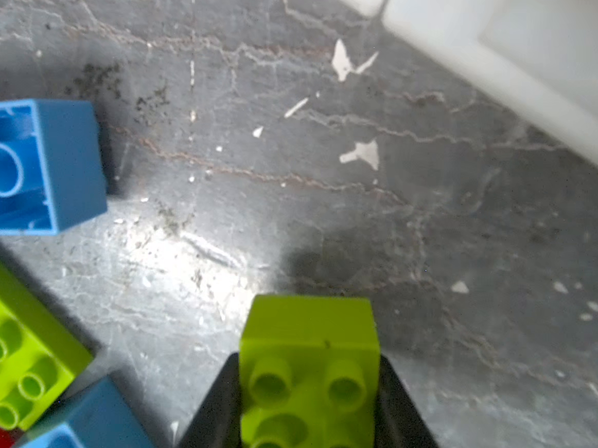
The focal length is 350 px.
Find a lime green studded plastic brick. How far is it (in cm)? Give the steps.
Location: (310, 345)
Edges: (241, 388), (376, 388)
Apparent size = 376 - 241 = 135 px
Actual size ~ 3.1 cm
Distance from the camera = focal length * actual size / apparent size = 350 * 3.1 / 135 = 8.0 cm
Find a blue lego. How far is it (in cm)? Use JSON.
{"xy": [86, 441], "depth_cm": 10.6}
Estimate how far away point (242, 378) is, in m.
0.080
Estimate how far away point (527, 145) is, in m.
0.092
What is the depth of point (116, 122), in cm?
10.6
